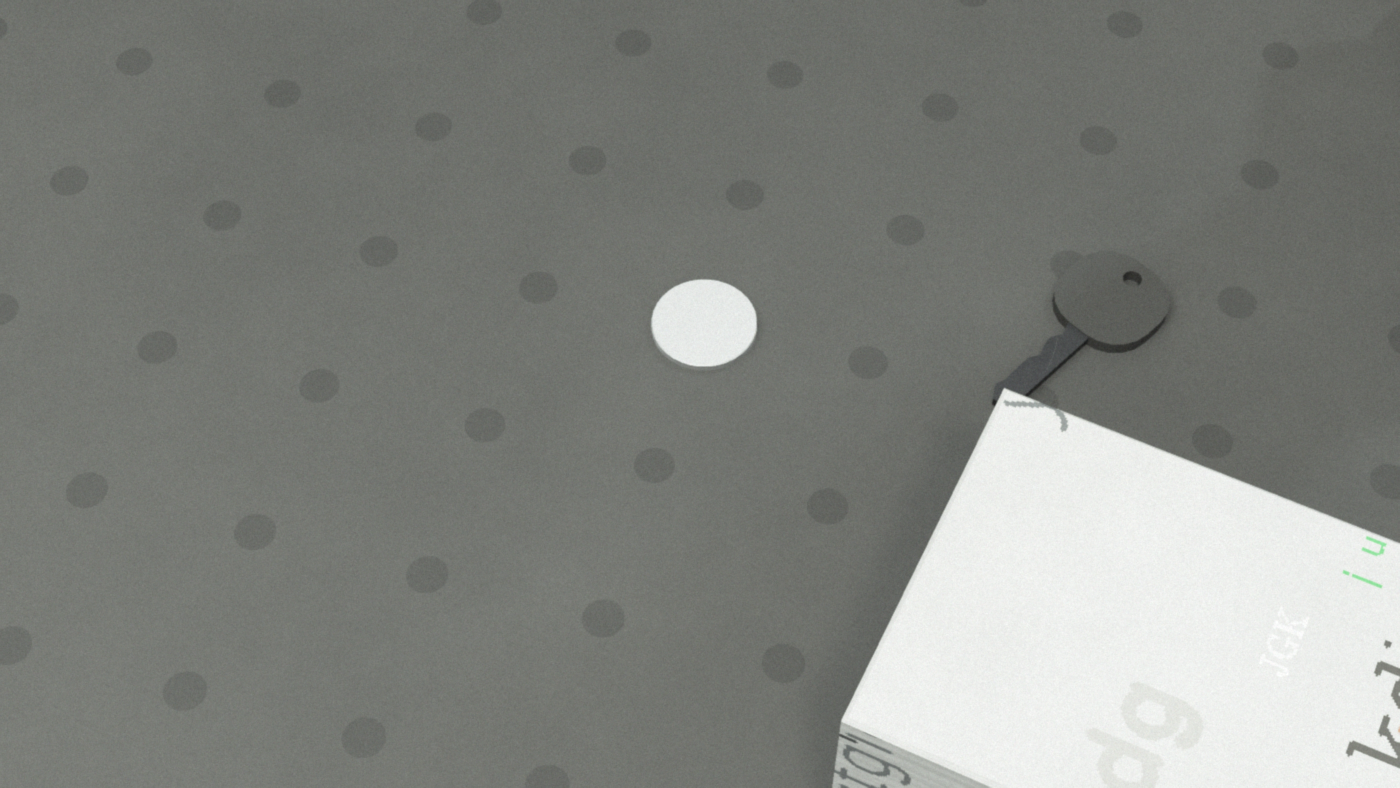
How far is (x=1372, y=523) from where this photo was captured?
439mm

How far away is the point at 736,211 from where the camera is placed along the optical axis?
0.481 metres

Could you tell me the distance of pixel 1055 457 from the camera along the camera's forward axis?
0.367m

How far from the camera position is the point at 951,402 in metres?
0.454

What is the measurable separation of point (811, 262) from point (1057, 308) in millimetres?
52

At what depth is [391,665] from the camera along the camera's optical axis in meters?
0.421

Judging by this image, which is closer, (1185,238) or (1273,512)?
(1273,512)

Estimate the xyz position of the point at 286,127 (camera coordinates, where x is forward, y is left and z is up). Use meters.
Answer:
(0.493, 0.091, 0.058)

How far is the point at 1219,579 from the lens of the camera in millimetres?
354

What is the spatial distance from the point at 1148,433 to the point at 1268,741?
0.393 feet

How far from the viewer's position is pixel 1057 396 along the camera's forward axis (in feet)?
1.493

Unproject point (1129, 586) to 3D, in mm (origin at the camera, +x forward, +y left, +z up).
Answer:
(354, -68, -30)

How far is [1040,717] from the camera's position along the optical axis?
34.1 centimetres

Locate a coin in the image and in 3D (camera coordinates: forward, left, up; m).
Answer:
[704,325], at (0.462, -0.001, 0.014)

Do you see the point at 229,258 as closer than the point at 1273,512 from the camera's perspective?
No

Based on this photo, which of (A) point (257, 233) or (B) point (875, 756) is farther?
(A) point (257, 233)

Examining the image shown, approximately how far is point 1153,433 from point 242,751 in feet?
0.616

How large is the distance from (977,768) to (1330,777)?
0.173ft
